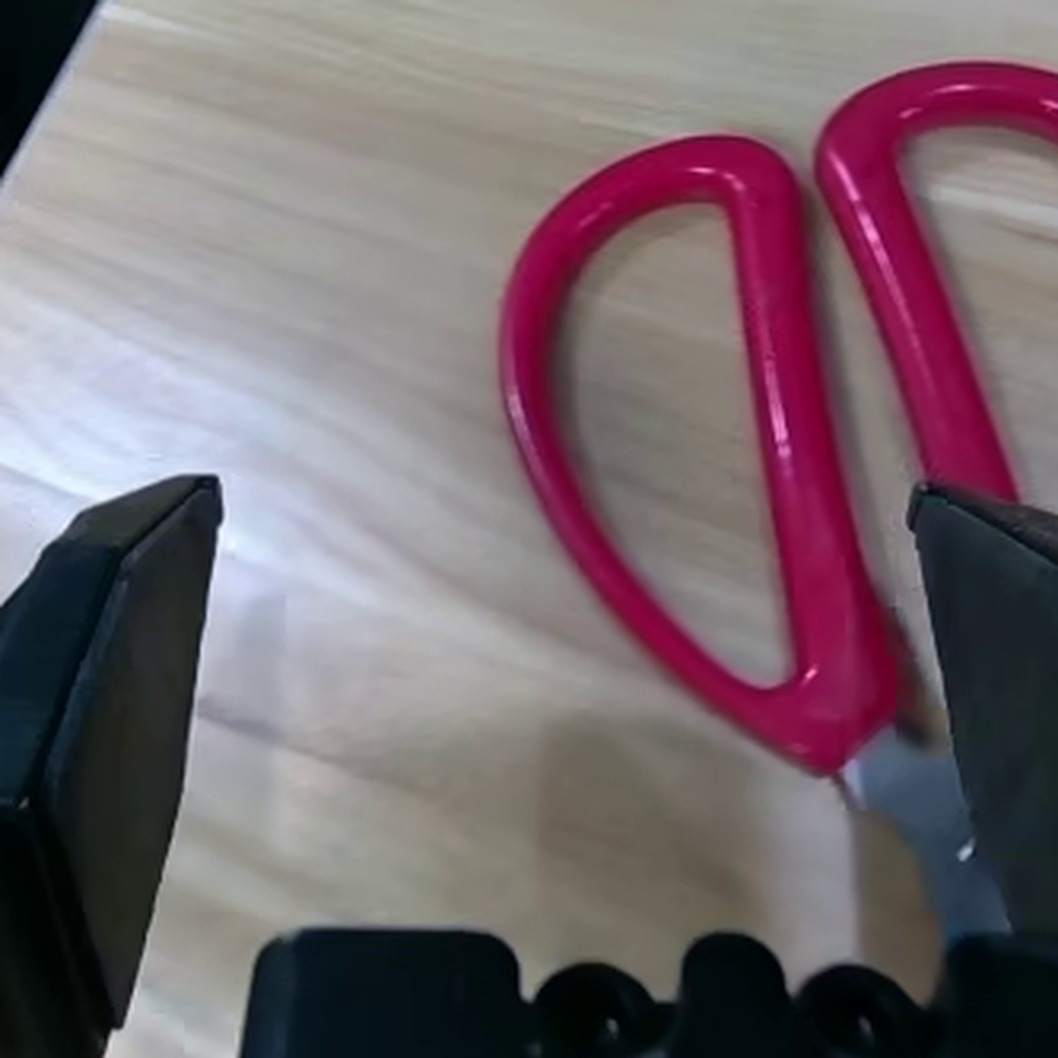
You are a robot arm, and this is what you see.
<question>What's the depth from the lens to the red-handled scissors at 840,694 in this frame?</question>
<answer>Roughly 14.2 centimetres from the viewpoint.</answer>
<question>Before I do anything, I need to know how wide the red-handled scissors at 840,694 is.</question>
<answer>I'd say 3.7 centimetres.</answer>
